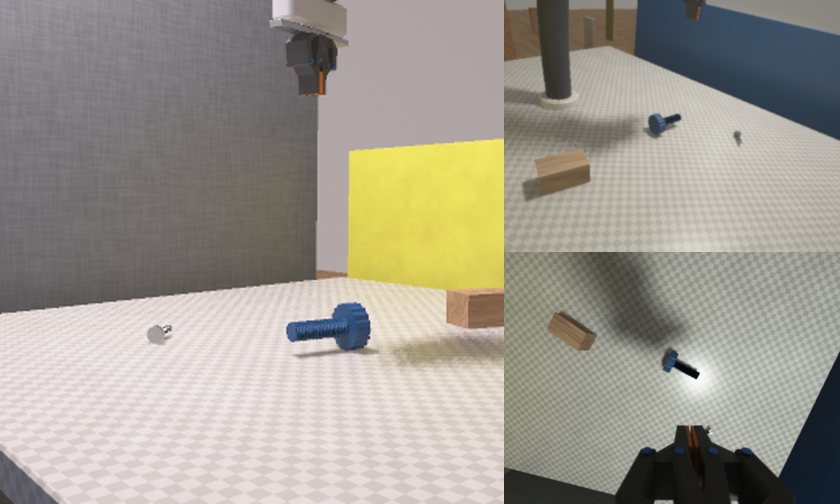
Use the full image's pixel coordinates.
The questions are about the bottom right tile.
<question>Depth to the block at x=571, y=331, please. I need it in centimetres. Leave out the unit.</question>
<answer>29.7</answer>
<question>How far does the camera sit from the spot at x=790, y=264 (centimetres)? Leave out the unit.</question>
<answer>28.9</answer>
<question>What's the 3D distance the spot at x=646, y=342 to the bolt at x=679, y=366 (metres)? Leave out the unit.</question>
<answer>0.098</answer>
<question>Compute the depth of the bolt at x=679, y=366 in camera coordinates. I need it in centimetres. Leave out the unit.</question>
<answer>31.3</answer>
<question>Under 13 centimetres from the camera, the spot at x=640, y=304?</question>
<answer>no</answer>
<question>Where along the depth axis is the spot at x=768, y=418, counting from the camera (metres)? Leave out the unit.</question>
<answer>0.356</answer>
